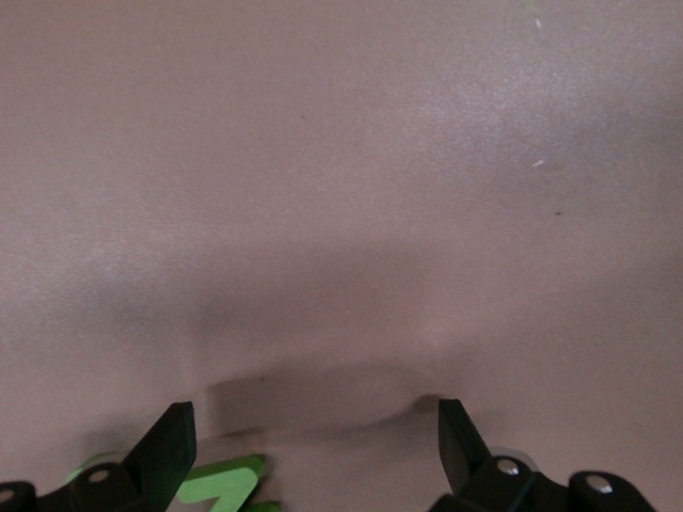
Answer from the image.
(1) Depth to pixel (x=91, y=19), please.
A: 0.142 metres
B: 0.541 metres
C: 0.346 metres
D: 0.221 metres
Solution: A
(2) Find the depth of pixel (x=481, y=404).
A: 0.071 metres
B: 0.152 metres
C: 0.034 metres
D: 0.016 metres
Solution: B
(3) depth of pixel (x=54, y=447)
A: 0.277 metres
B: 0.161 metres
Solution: B
